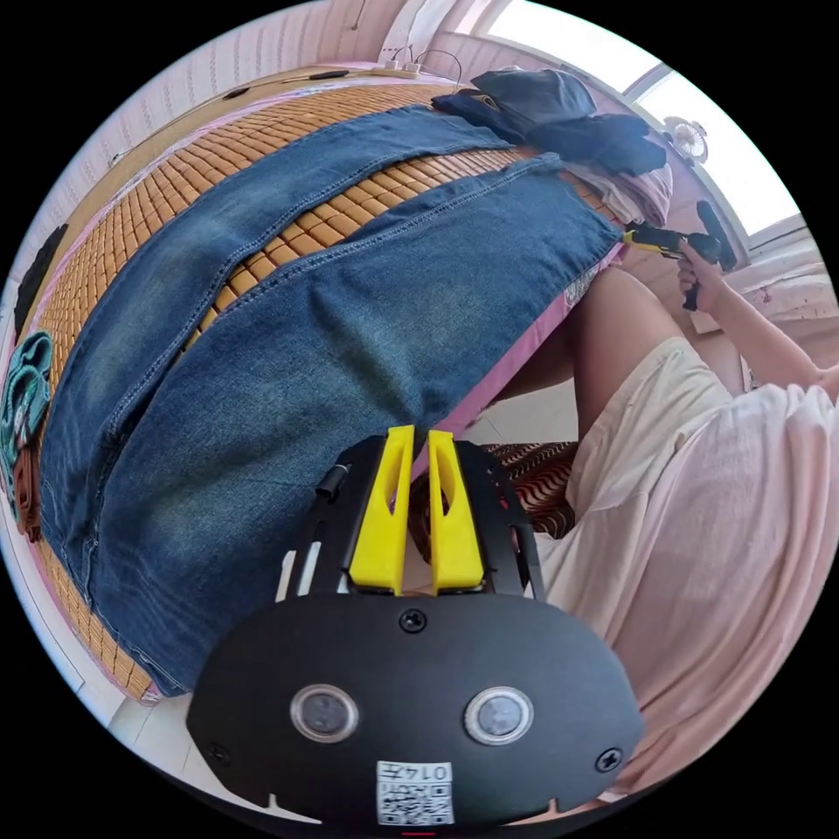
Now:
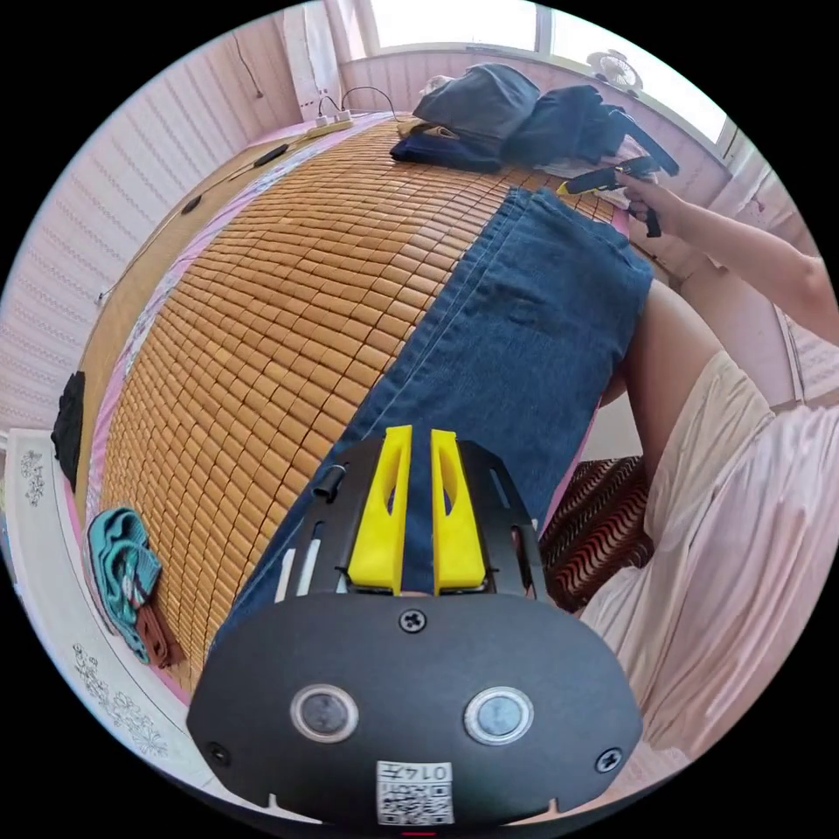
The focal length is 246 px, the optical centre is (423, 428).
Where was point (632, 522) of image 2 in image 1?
[551, 490]
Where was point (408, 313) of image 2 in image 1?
[374, 189]
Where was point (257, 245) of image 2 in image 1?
[273, 125]
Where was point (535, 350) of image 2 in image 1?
[485, 249]
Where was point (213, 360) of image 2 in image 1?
[182, 198]
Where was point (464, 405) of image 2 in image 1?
[389, 256]
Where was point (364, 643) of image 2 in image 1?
on the gripper
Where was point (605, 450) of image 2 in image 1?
hidden
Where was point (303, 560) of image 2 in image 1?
on the gripper
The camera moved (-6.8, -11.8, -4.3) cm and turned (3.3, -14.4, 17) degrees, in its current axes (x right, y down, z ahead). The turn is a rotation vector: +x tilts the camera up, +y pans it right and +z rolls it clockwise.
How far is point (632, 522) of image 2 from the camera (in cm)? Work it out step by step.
In image 1: (551, 490)
Lens distortion: too large to triangulate
Estimated depth ≈ 30.0 cm
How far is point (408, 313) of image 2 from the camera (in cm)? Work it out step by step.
In image 1: (374, 189)
Lens distortion: too large to triangulate
Estimated depth ≈ 30.0 cm
